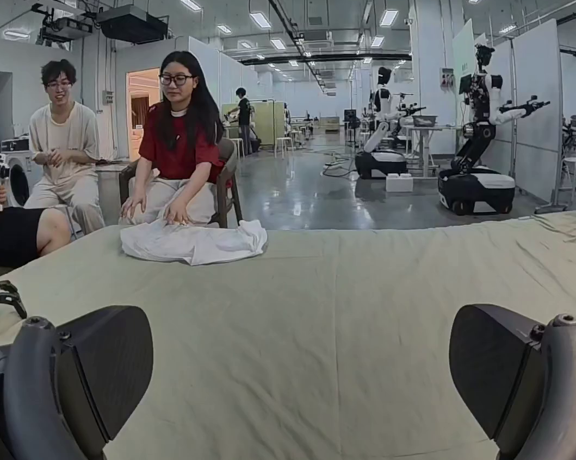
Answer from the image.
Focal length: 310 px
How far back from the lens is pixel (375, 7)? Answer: The depth is 5661 millimeters.
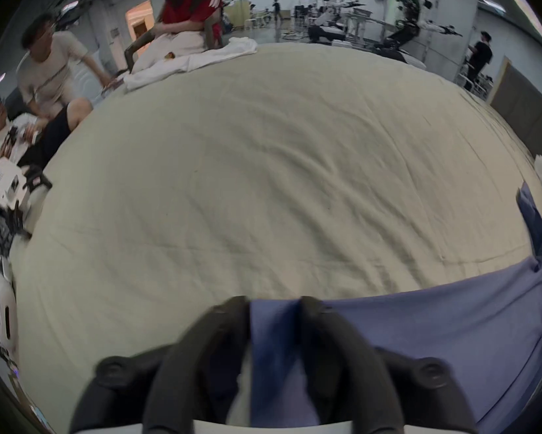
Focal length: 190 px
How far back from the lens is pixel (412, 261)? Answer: The depth is 116 millimeters.
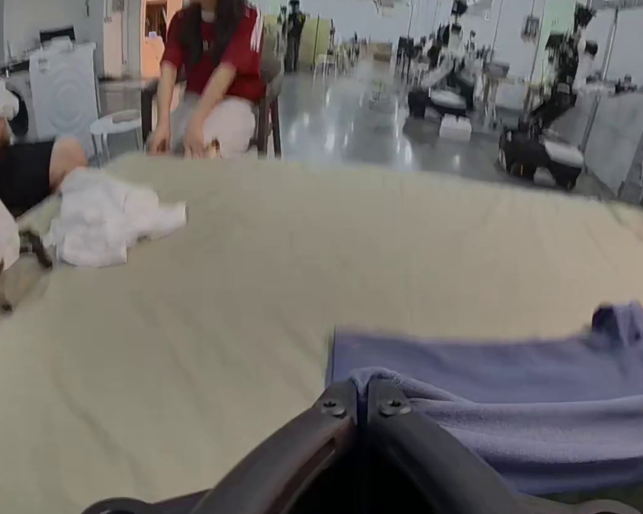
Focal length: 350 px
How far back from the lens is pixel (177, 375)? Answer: The depth is 391 millimeters.
